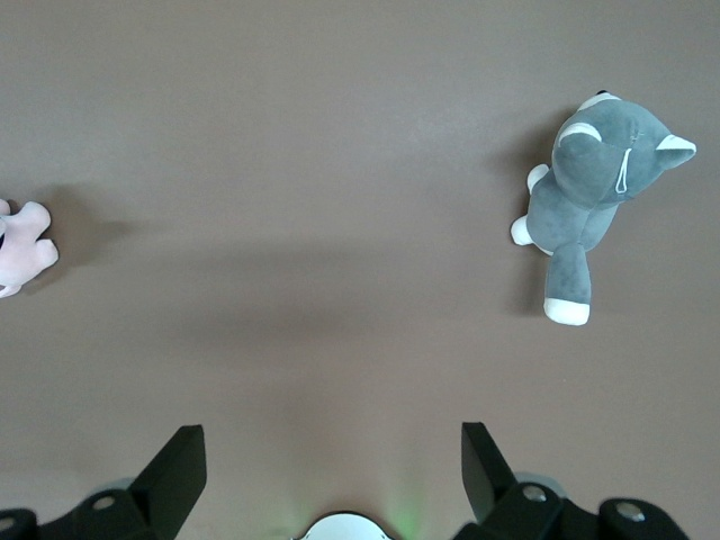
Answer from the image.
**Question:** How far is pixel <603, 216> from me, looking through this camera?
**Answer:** 51.6 cm

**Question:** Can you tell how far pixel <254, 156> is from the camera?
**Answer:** 60.5 cm

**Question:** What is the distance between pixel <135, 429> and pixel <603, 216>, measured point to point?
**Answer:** 75.5 cm

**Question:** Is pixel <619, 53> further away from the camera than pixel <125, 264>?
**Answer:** nope

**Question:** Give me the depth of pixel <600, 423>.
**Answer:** 67.1 cm

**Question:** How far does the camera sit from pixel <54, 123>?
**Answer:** 60.5 cm

